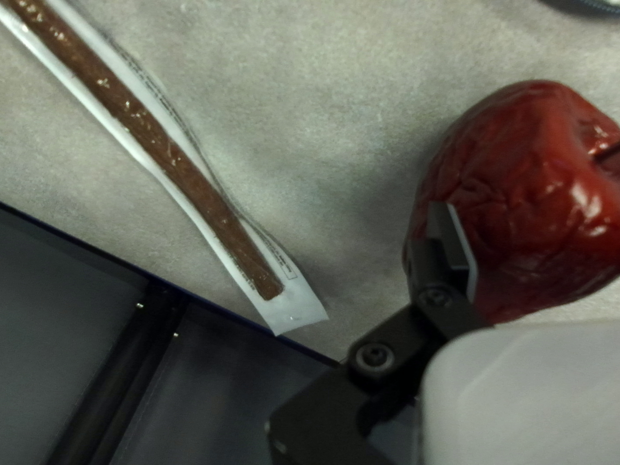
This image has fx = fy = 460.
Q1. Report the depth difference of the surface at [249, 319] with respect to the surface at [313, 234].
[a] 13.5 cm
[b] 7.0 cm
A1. [b]

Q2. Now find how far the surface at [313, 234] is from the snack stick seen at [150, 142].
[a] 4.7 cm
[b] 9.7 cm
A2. [b]

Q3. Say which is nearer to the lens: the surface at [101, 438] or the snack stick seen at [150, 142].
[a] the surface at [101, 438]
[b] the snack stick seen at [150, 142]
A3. [b]

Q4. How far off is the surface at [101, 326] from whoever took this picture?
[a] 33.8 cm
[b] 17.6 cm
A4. [a]

